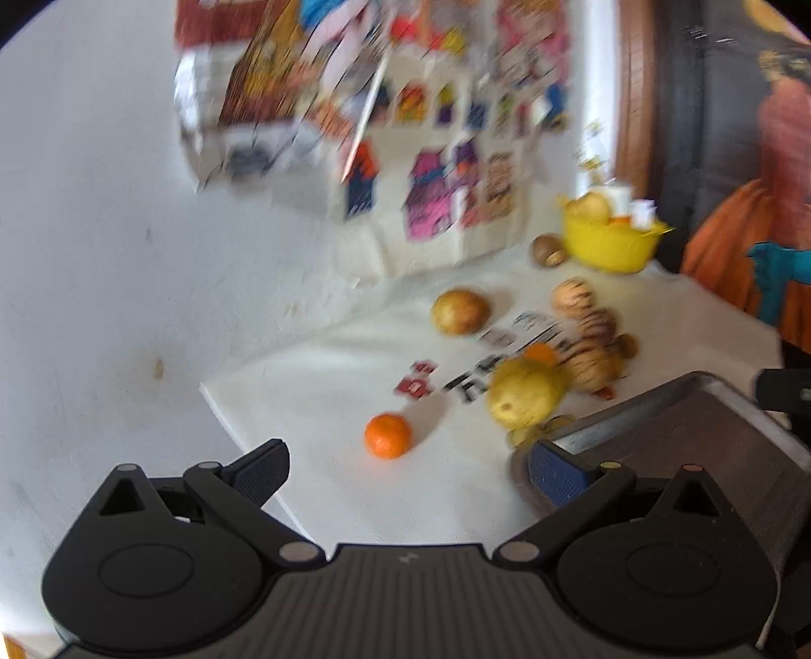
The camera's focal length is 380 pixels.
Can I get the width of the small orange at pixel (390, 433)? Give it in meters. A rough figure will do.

about 0.03 m

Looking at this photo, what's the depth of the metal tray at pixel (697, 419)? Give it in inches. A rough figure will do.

about 11 in

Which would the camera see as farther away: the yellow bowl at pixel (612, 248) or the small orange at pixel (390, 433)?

the yellow bowl

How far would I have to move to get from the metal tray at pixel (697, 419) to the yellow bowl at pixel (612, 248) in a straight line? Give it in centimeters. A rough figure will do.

about 34 cm

